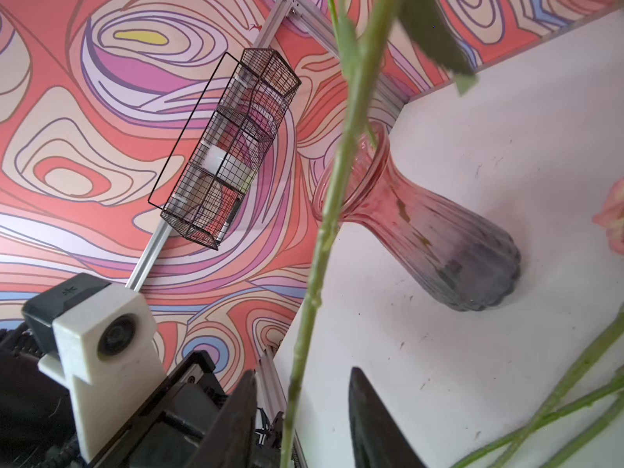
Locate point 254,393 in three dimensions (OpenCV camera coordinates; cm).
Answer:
(-2.0, 5.0, 8.7)

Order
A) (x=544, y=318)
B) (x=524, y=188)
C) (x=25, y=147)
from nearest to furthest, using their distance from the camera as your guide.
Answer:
(x=544, y=318)
(x=524, y=188)
(x=25, y=147)

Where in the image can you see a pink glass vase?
(424,226)

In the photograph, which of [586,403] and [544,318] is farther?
[544,318]

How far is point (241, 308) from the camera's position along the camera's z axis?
2.265ft

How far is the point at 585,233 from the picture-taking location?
0.858 ft

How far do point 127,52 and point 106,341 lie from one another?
65.0 cm

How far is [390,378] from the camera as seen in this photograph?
0.36m

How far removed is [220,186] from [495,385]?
0.57 metres

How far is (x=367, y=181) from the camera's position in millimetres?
209

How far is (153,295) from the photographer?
61.3cm

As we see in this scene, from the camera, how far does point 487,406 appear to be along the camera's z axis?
0.854 feet

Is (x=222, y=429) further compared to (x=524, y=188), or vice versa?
(x=524, y=188)

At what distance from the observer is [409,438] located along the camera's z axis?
12.00 inches

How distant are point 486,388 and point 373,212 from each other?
0.664ft

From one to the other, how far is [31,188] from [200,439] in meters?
0.67

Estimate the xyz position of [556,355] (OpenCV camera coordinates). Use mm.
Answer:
(211, 98, 239)

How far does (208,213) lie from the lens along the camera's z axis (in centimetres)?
61.1
